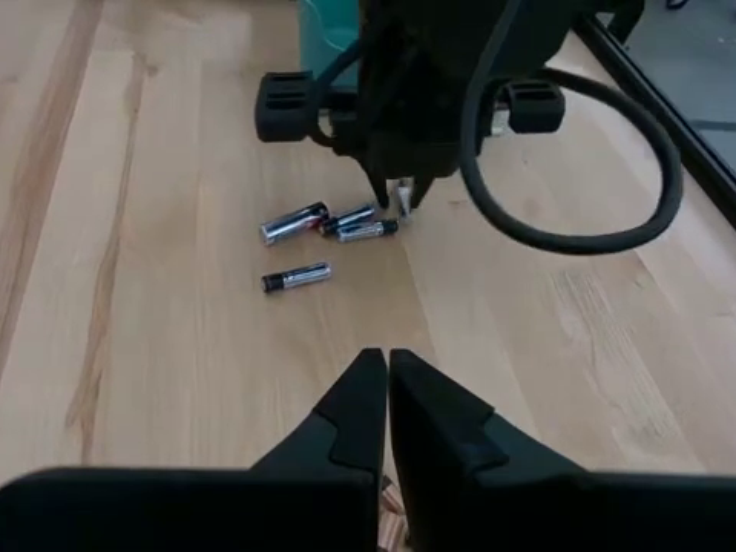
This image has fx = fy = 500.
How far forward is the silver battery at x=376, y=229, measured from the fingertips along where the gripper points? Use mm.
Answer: 239
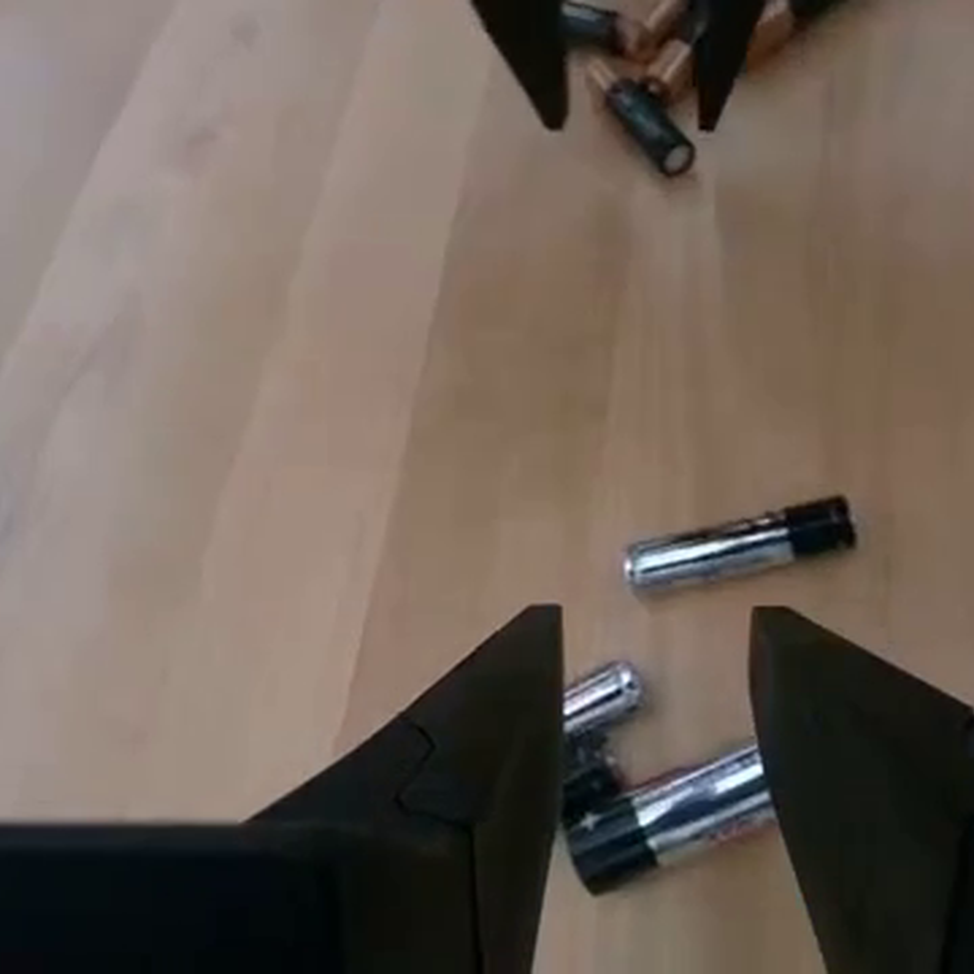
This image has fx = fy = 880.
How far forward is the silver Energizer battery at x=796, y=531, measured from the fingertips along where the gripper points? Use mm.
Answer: 52
